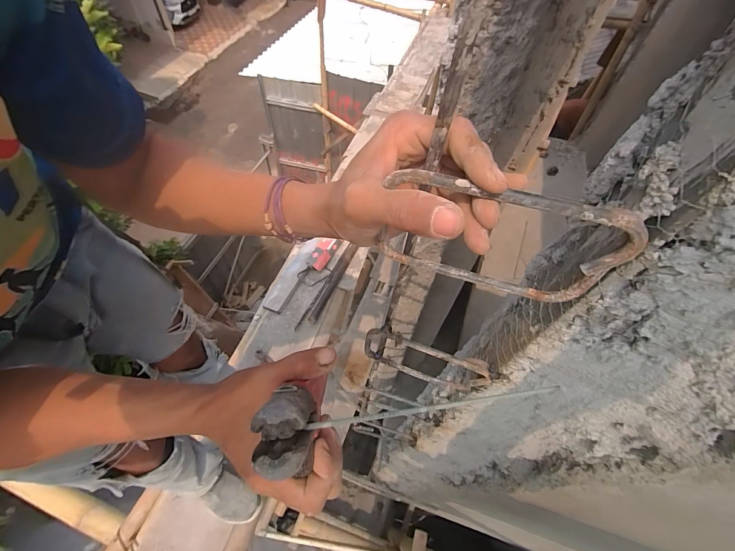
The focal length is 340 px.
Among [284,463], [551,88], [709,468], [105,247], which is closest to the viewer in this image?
[284,463]

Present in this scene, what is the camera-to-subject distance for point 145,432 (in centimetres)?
26.8

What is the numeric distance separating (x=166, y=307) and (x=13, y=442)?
36.8cm

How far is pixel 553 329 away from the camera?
0.899 feet

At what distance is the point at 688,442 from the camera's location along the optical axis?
28.5 cm

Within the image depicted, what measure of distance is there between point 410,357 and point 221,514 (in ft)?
2.51

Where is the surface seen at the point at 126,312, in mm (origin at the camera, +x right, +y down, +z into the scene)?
(-394, 60, 549)

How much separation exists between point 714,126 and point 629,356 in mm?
165

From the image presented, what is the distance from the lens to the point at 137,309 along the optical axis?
567mm

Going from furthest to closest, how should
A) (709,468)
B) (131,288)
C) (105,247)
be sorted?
(131,288) > (105,247) > (709,468)

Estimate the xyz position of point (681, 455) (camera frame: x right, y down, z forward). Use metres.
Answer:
(0.274, 0.156, 0.293)

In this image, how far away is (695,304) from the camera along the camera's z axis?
7.91 inches

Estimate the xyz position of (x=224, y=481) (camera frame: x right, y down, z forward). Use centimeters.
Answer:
(-40.2, 57.9, 94.8)

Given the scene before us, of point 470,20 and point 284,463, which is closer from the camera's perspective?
point 470,20

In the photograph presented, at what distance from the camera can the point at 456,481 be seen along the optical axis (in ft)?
2.75

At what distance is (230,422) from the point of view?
0.805 ft

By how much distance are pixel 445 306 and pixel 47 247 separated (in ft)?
3.70

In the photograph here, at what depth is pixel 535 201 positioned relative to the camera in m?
0.18

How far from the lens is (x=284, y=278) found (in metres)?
1.42

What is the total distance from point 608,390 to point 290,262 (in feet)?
4.51

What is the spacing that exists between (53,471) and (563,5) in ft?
3.52

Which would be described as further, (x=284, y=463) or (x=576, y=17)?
(x=576, y=17)

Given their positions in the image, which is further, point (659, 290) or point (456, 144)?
point (659, 290)
